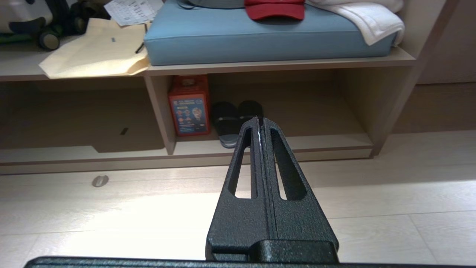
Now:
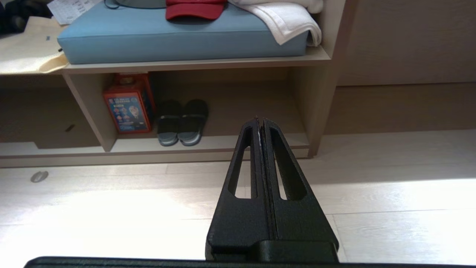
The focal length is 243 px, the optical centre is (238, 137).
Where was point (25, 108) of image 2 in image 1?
[73, 110]
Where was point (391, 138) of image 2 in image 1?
[447, 137]
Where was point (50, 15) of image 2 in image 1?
[108, 17]
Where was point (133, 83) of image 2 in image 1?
[195, 85]
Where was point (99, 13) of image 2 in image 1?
[176, 13]
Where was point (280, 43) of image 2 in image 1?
[369, 43]
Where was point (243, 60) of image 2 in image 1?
[327, 60]
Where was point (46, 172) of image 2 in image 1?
[106, 177]
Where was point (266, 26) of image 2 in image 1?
[356, 26]
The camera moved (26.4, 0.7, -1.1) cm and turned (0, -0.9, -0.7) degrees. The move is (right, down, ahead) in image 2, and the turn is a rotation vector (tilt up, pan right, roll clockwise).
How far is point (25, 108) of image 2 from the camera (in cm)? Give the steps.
In image 1: (73, 110)
Lens distortion: small
Without the rotation = (73, 110) rotated by (0, 0.9, 0.7) degrees = (79, 108)
Disparity in x = 79 − 25 = 54 px
Pixels from centre = 79 − 238 = -159 px
Depth = (focal length × move right − pixels from centre × move ahead) ÷ disparity = (243 × 26.4 − (-159) × (-1.1)) ÷ 54 = (6415.2 − 174.9) ÷ 54 = 6240.3 ÷ 54 = 115.6 cm
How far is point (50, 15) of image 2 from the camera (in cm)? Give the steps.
In image 1: (108, 17)
Lens distortion: small
Without the rotation = (108, 17) rotated by (0, 0.9, 0.7) degrees = (114, 16)
Disparity in x = 114 − 50 = 64 px
Pixels from centre = 114 − 238 = -124 px
Depth = (focal length × move right − pixels from centre × move ahead) ÷ disparity = (243 × 26.4 − (-124) × (-1.1)) ÷ 64 = (6415.2 − 136.4) ÷ 64 = 6278.8 ÷ 64 = 98.1 cm
